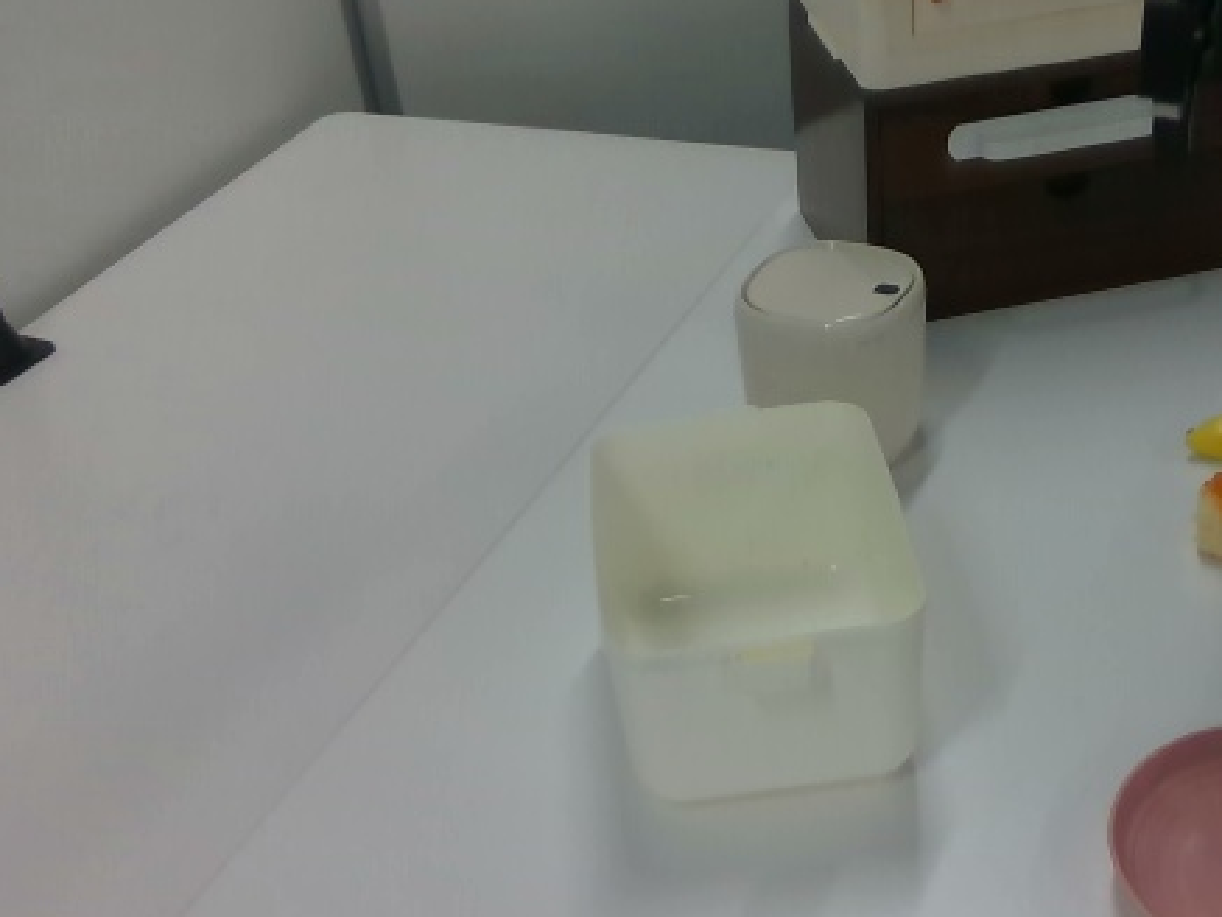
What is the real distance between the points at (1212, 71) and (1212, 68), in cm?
0.2
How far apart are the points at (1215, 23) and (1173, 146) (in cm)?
7.2
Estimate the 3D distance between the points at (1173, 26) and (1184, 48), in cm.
1.4
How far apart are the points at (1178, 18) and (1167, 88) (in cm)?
4.1
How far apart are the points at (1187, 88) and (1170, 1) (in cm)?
5.7
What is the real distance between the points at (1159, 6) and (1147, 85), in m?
0.04
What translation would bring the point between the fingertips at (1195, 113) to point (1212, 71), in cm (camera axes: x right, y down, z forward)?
1.7, -3.2, 2.5
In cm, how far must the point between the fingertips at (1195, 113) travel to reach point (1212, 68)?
4.5
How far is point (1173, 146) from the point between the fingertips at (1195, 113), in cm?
5.6
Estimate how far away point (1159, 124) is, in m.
0.99
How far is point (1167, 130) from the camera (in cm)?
98.9
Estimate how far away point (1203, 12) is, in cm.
95.8
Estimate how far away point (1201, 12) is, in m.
0.96
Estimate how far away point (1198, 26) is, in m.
0.97
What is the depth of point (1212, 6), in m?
0.96
